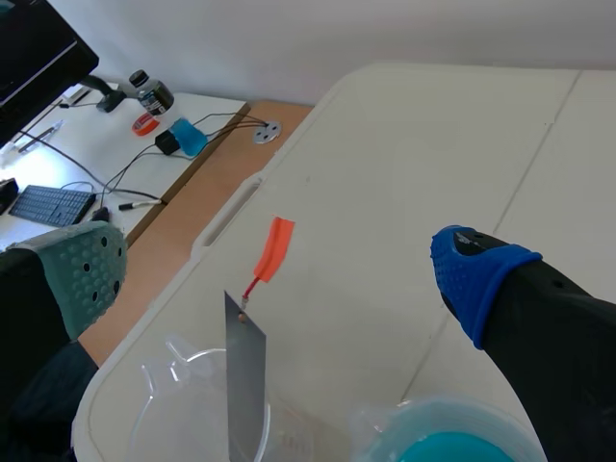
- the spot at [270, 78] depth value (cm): 88.8
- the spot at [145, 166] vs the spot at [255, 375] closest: spot at [255, 375]
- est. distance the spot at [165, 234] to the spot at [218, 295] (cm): 51.9
